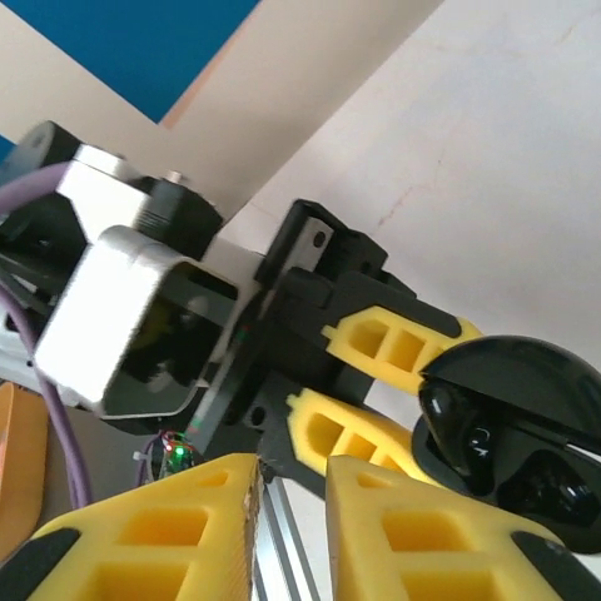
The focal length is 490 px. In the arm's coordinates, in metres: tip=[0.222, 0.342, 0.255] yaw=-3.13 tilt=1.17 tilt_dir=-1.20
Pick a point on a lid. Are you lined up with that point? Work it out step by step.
Lid: at (529, 374)
Spot straight below the gripper: (591, 568)
Error right in the image ≈ 0.040 m, after correcting for the viewing angle (in raw pixels, the point is left of the landing spot)
Error up in the image ≈ 0.020 m
Image right, in the arm's axes = (cos(yaw), sin(yaw)) = (cos(-3.13), sin(-3.13)) = (-1.000, -0.012)
Image up, in the arm's axes = (-sin(yaw), cos(yaw)) = (0.012, -1.000)
Move = error right × image right + error up × image up = 0.040 × (-1.000, -0.012) + 0.020 × (0.012, -1.000) = (-0.040, -0.020) m
Target = tip + move = (0.222, 0.342) + (-0.040, -0.020) = (0.182, 0.322) m
Distance to move = √((-0.040)² + (-0.020)²) = 0.045 m
Lined up (within 0.02 m)? 0.045 ≥ 0.02, so no
